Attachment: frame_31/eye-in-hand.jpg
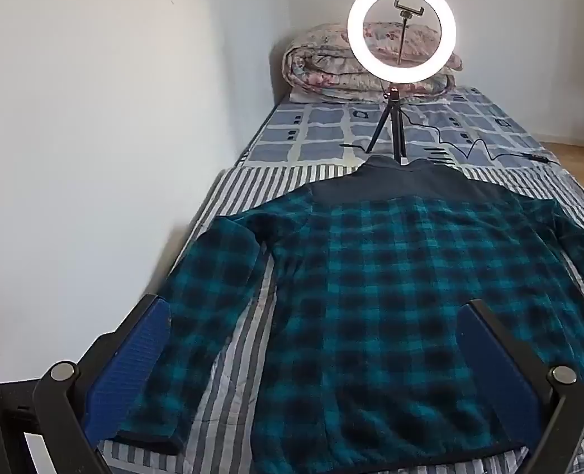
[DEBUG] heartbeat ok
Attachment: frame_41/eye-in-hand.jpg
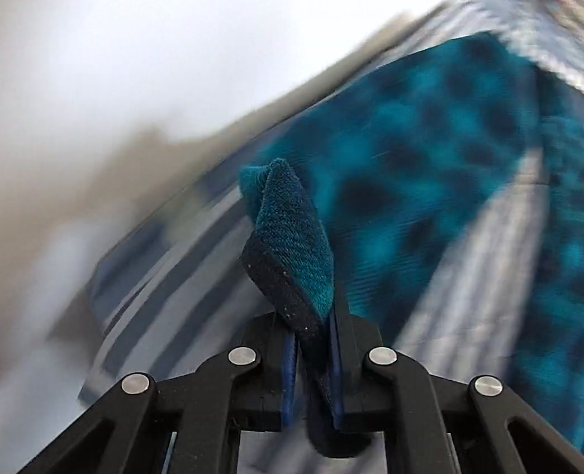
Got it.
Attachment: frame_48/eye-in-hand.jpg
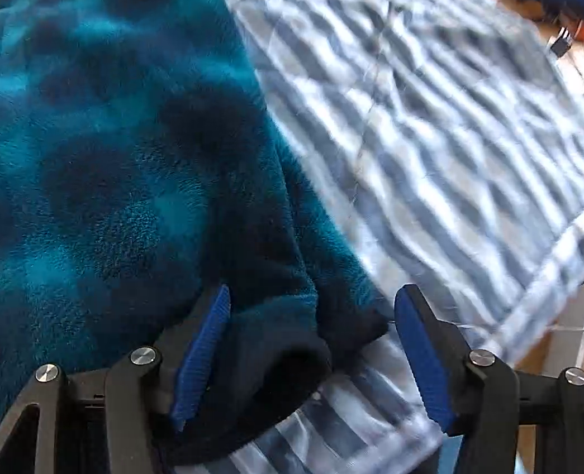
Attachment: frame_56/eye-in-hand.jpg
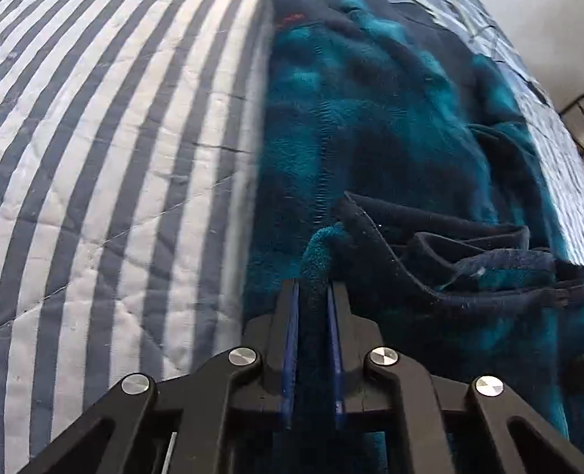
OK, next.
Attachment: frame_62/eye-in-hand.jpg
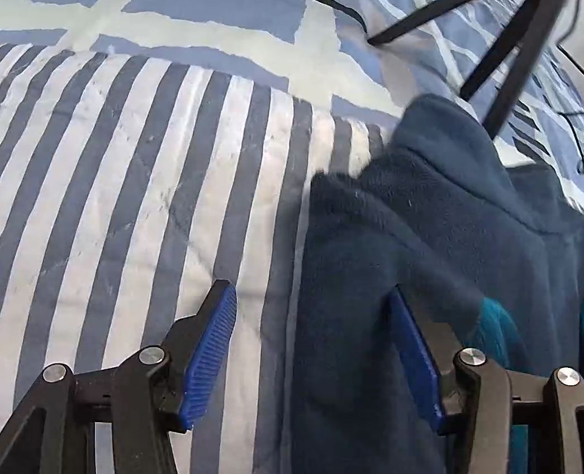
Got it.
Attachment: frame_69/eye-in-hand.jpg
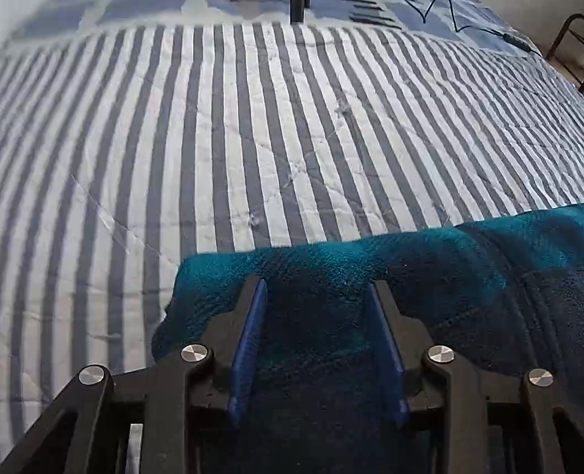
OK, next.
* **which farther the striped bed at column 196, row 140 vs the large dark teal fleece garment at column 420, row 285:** the striped bed
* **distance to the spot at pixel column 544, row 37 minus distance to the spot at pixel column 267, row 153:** 127 cm
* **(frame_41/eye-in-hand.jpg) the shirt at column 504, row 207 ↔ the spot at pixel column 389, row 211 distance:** 12 cm
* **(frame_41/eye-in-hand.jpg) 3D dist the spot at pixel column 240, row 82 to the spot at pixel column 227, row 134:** 4 cm
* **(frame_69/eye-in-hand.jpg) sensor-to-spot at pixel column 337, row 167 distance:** 24 cm
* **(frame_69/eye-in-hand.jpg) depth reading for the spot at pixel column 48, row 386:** 14 cm
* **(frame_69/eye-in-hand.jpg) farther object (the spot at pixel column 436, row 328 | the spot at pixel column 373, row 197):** the spot at pixel column 373, row 197
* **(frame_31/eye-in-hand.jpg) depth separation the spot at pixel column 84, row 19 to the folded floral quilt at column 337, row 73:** 97 cm
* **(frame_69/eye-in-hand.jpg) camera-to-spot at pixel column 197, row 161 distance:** 23 cm
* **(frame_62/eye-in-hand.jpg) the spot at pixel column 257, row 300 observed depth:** 13 cm
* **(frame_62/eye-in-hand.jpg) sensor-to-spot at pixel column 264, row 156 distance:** 15 cm
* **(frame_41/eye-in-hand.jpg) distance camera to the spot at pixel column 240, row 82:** 21 cm
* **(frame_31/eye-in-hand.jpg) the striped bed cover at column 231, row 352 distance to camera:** 47 cm
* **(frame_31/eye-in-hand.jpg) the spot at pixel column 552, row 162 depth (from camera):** 89 cm
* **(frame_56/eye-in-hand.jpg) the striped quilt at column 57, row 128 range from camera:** 15 cm
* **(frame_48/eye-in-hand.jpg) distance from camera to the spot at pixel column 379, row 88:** 17 cm
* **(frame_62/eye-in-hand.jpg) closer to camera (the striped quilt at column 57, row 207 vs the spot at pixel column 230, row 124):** the striped quilt at column 57, row 207
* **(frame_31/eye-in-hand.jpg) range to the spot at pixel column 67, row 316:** 39 cm
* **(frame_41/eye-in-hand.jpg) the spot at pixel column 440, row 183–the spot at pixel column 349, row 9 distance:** 17 cm
